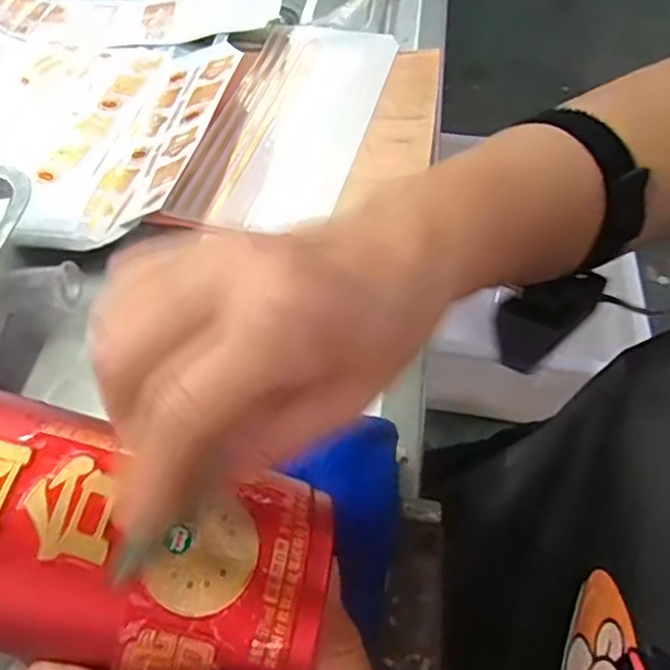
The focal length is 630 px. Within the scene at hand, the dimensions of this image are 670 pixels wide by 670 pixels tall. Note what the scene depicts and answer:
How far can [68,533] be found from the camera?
209 mm

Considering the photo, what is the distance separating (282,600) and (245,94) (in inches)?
17.68

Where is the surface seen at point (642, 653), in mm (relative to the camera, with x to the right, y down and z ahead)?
(101, 103, 240)

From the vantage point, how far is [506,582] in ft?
1.197

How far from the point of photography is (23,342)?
1.360ft

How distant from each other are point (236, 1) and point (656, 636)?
0.562 meters

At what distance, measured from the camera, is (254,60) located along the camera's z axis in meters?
0.552

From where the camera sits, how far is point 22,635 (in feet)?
0.729

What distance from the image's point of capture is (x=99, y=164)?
46.8 cm

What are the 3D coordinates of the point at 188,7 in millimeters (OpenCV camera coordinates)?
(-147, -328, 567)

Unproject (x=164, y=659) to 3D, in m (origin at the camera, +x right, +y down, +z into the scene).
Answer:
(-0.057, 0.102, 0.217)

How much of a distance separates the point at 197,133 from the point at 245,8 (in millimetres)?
187

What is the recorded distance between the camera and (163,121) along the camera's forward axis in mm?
483

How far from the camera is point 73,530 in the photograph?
0.689 feet

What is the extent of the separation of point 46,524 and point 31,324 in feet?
0.813

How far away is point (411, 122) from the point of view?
478 mm

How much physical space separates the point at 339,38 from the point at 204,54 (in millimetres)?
133
